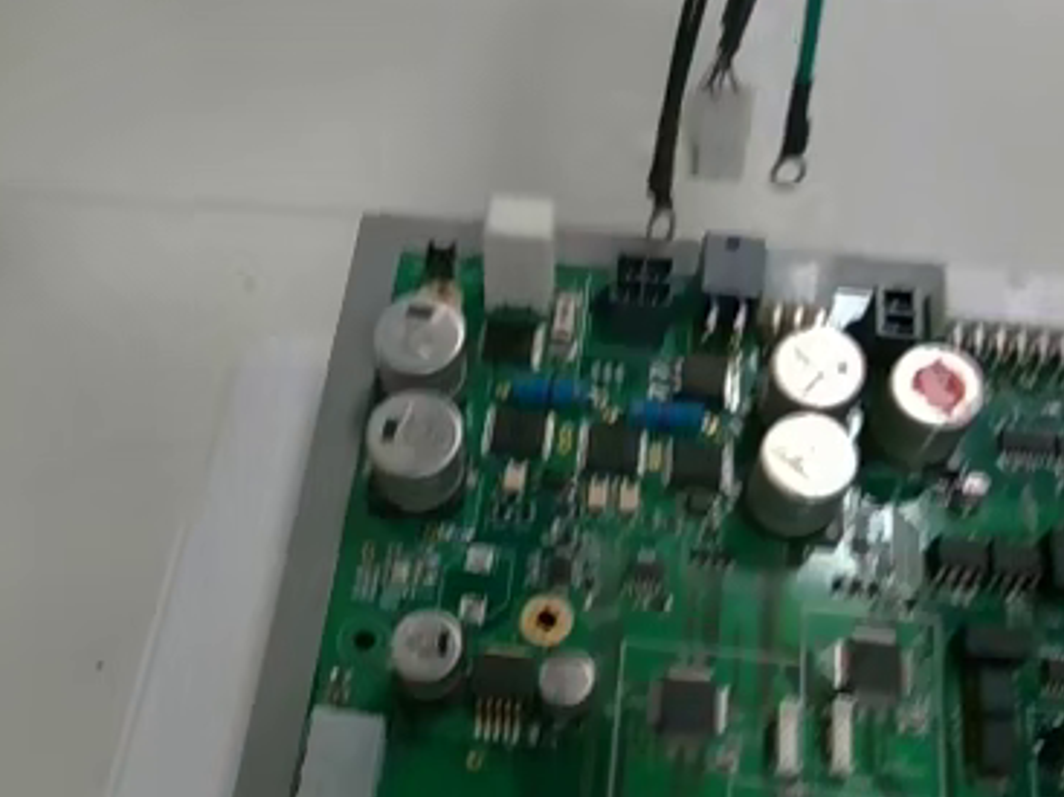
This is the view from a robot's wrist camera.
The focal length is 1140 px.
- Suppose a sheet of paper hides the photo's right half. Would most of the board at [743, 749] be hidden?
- yes
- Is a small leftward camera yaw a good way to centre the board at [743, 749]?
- no
